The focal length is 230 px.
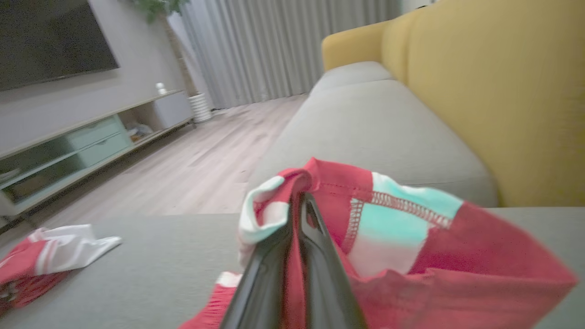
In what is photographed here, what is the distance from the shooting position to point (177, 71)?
3178 mm

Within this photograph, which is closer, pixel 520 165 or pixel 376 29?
pixel 520 165

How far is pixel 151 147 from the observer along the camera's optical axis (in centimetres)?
265.0

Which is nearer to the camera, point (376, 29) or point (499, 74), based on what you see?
point (499, 74)

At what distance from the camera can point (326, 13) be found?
2922 mm

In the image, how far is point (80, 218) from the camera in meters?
1.454

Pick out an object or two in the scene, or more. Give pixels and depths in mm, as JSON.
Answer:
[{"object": "TV stand", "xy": [82, 142], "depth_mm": 1748}]

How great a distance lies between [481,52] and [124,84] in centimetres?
314.3

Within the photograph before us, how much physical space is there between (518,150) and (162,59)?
12.105 ft

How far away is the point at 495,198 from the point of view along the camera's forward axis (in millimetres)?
432

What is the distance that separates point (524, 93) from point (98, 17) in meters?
3.405

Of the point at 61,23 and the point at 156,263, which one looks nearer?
the point at 156,263

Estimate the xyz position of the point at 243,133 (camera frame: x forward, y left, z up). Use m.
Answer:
(2.280, 0.497, 0.500)

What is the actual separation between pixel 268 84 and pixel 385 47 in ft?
6.628

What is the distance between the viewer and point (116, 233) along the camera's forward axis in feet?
1.451

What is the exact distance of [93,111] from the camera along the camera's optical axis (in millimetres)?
2148

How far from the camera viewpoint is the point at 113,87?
7.704 feet

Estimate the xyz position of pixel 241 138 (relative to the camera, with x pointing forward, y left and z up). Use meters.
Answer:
(2.161, 0.497, 0.426)
